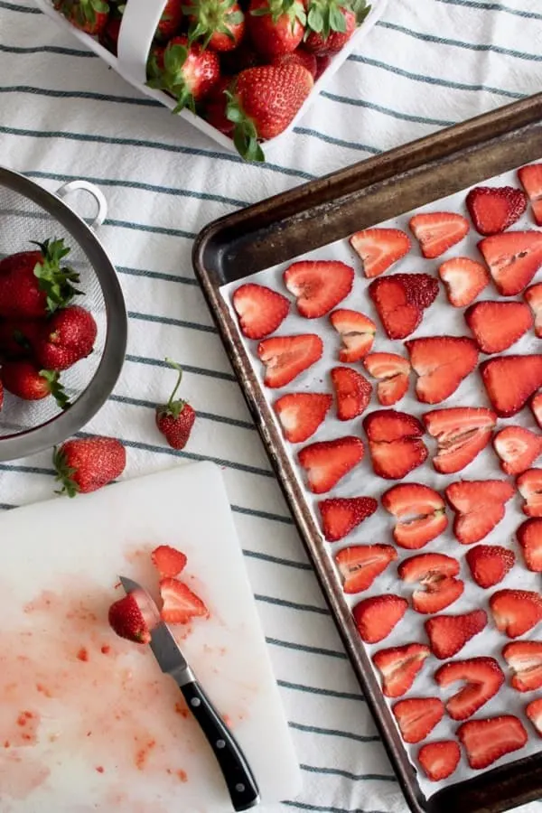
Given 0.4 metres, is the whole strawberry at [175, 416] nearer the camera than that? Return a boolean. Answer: false
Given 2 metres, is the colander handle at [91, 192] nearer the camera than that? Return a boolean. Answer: true
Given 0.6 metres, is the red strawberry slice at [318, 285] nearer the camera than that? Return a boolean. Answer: false
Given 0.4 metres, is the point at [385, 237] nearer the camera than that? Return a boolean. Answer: false
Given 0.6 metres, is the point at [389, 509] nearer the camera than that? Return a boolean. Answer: false
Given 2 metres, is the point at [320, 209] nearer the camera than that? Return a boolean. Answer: true
